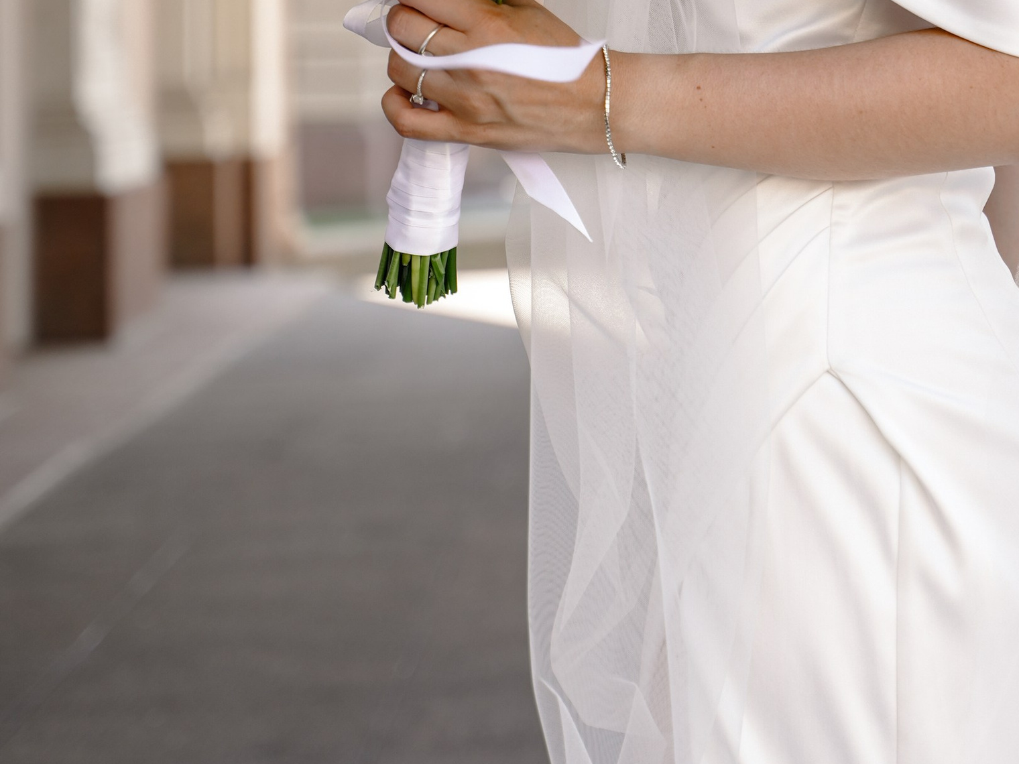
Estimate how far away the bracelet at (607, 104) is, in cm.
232.0
